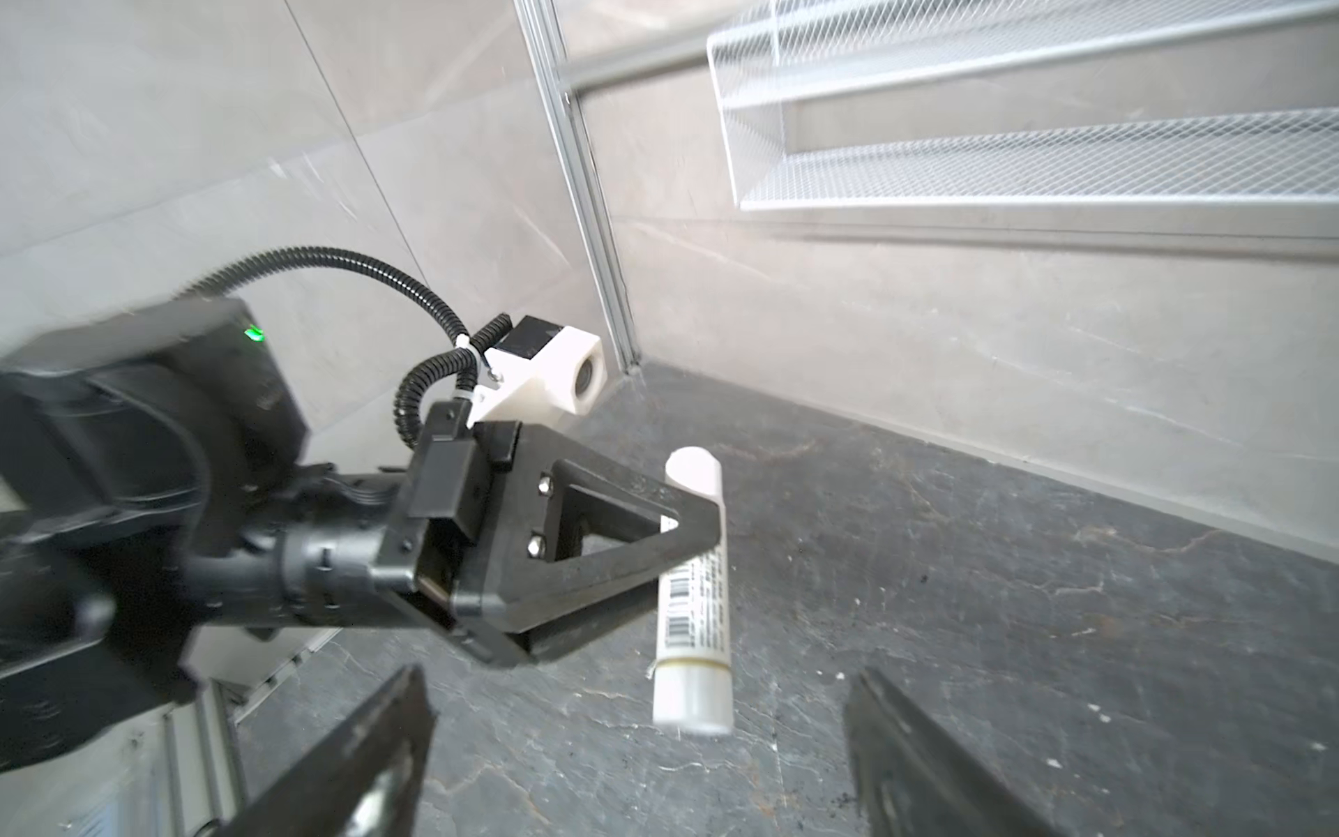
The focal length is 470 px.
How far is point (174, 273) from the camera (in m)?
0.452
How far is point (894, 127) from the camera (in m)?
0.437
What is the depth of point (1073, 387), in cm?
45.4
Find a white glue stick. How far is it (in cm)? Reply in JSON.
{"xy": [694, 681], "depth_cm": 14.3}
